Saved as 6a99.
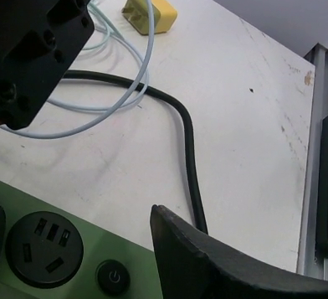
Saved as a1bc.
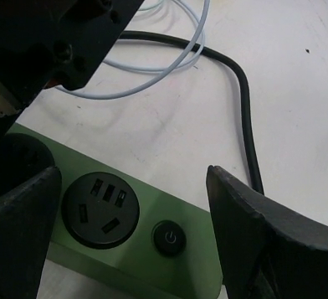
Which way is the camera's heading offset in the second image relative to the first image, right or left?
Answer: Left
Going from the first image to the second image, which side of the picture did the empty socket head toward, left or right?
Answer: Right
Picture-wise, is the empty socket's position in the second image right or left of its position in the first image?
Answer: Right
